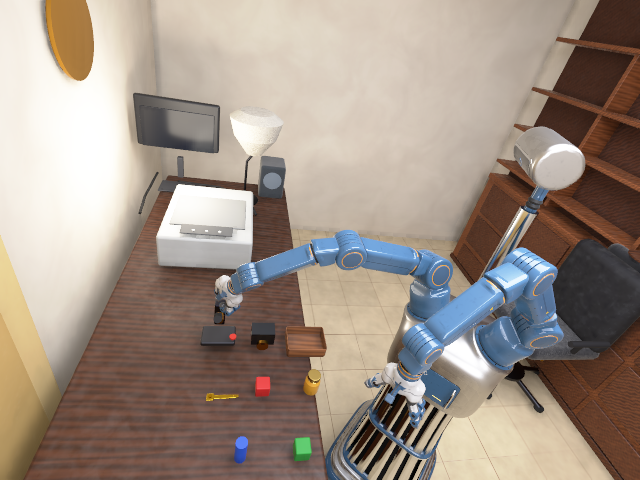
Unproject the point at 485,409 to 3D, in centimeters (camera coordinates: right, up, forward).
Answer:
(108.7, -111.3, 228.8)

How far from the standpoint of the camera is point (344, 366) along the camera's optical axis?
2.357 meters

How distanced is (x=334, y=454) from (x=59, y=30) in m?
2.110

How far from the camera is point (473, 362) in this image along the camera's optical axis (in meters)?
1.114

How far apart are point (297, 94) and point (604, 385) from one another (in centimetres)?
296.4

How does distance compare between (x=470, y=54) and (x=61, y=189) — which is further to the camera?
(x=470, y=54)

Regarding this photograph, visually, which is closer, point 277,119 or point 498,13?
point 277,119

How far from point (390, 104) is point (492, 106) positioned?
984 millimetres

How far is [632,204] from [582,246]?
448 millimetres

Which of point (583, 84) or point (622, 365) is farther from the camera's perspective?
point (583, 84)

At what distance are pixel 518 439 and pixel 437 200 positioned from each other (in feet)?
7.491

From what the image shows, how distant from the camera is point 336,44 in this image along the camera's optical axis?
2.728 m

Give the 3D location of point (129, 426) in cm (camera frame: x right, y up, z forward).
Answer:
(-59.2, -58.0, 108.3)

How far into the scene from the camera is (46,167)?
1274mm

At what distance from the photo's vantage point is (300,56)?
8.985ft

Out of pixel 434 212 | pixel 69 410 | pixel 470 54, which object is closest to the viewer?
pixel 69 410

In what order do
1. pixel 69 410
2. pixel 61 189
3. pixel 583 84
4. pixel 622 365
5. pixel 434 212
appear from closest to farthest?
pixel 69 410
pixel 61 189
pixel 622 365
pixel 583 84
pixel 434 212

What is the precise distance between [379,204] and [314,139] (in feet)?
3.268

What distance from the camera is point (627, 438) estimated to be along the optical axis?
79.16 inches

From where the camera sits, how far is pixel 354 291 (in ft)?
9.893

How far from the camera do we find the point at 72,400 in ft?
3.656

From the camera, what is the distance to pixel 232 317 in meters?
1.517

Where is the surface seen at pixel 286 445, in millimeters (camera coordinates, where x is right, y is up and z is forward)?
(-108, -663, 1125)
